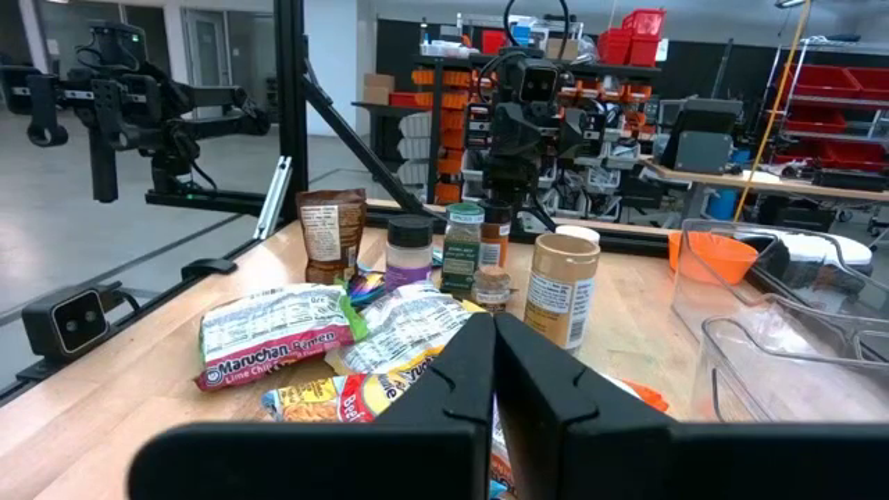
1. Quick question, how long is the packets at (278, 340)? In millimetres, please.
125mm.
